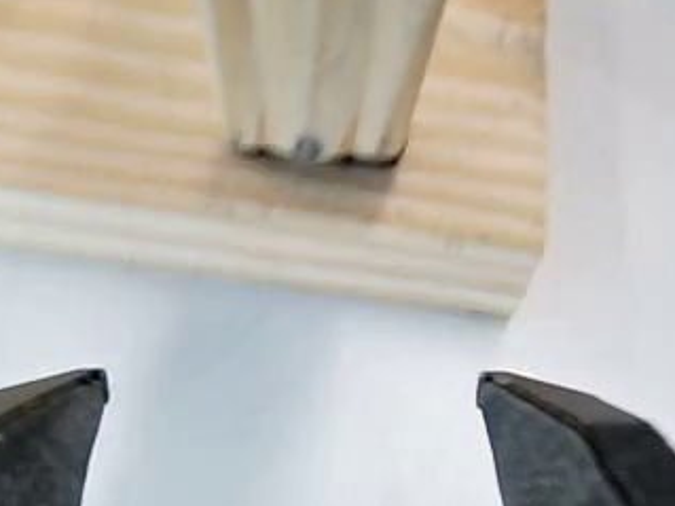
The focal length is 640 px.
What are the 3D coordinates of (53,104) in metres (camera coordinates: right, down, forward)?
(-0.067, -0.035, 0.150)

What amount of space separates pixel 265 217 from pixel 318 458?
53mm

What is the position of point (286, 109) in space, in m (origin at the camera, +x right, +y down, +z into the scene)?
(-0.010, -0.027, 0.127)

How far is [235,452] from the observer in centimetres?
13.3

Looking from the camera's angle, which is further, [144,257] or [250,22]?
[144,257]

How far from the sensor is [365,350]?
0.485 ft

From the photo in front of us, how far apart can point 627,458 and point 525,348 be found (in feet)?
0.278

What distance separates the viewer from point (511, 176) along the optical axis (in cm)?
14.3

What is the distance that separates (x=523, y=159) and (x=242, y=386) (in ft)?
0.259

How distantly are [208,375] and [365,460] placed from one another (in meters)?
0.040

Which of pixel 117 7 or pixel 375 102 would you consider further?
pixel 117 7

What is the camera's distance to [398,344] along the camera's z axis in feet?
0.490

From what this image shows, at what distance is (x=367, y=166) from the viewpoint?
14.3cm

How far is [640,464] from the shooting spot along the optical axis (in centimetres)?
6.6

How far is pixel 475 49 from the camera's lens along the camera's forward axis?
16.3cm

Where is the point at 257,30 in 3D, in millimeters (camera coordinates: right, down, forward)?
(-14, -37, 114)

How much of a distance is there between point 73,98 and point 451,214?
0.092 m

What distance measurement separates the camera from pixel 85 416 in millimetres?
87

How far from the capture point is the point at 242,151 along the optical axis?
0.143 metres

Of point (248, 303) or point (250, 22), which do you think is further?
point (248, 303)
